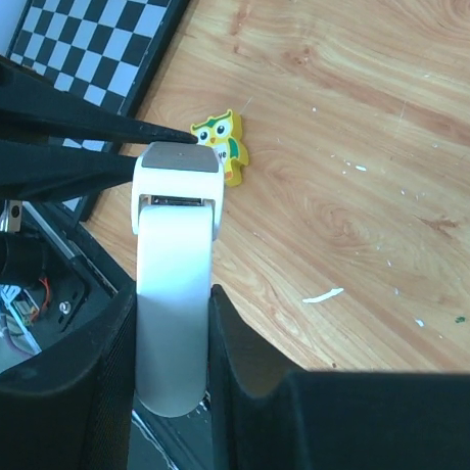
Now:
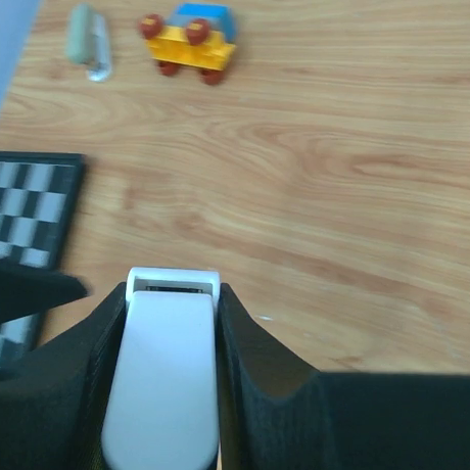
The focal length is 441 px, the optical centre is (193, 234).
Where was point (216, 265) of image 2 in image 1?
[318, 105]
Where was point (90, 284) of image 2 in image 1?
[178, 110]
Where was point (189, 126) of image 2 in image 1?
out of view
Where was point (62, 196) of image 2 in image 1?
[165, 10]
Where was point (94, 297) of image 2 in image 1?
[179, 123]
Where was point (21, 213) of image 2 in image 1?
[118, 24]
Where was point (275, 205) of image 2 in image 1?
[405, 48]
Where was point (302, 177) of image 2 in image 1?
[449, 18]
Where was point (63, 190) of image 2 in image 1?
[167, 4]
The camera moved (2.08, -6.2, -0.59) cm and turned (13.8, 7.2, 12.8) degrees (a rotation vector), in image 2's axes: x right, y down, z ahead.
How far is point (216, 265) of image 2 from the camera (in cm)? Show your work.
Same point in image 1: (318, 105)
Lens distortion: small
With the camera's turn undone = (318, 105) rotated by (-13.8, -7.2, -12.8) degrees = (238, 199)
Disparity in y = 199 − 265 = -66 px
Pixels from centre = 199 − 234 = -35 px
Depth = (focal length × move down − pixels from centre × move ahead) ÷ disparity = (441 × (-6.2) − (-35) × (-0.59)) ÷ (-66) = (-2734.2 − 20.65) ÷ (-66) = -2754.85 ÷ (-66) = 41.7 cm
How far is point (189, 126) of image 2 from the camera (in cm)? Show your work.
Same point in image 1: out of view, so can't triangulate
Estimated depth ≈ 47.3 cm
